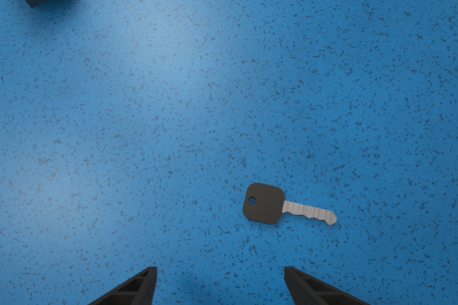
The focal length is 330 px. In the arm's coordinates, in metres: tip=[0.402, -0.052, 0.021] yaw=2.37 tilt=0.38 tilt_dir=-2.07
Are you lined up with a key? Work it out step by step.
Key: at (276, 206)
Where the gripper would land: (221, 271)
Offset right in the picture ≈ 0.029 m
Offset up in the picture ≈ 0.034 m
Picture right, in the arm's axes = (cos(yaw), sin(yaw)) = (cos(2.37), sin(2.37)) = (-0.717, 0.697)
Picture up, in the arm's axes = (-sin(yaw), cos(yaw)) = (-0.697, -0.717)
Move = offset right × picture right + offset up × picture up = 0.029 × (-0.717, 0.697) + 0.034 × (-0.697, -0.717) = (-0.044, -0.004) m
New position = tip + move = (0.402, -0.052) + (-0.044, -0.004) = (0.358, -0.056) m
Length of the move = √((-0.044)² + (-0.004)²) = 0.044 m
Lined up (within 0.02 m)? 0.044 ≥ 0.02, so no
